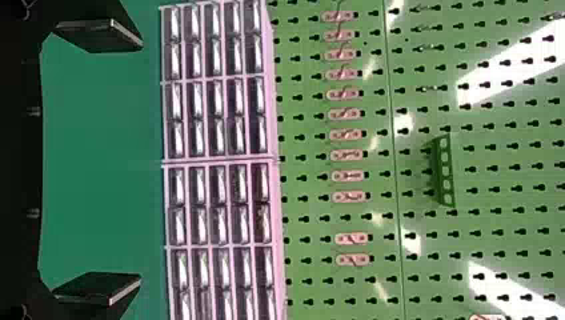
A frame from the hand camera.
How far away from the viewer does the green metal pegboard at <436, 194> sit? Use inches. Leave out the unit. 26.4
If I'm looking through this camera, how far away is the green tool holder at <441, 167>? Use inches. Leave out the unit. 25.3
